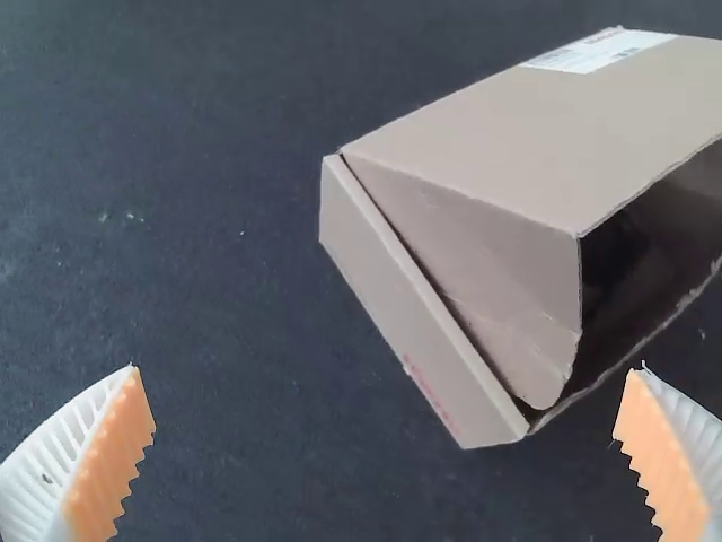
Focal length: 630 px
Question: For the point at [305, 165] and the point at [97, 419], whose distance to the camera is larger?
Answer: the point at [305, 165]

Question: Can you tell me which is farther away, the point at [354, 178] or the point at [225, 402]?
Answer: the point at [225, 402]

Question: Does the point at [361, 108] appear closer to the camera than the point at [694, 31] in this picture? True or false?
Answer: true

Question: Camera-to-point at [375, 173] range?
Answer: 8.5 inches

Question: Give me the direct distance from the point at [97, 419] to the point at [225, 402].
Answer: 7.3 inches

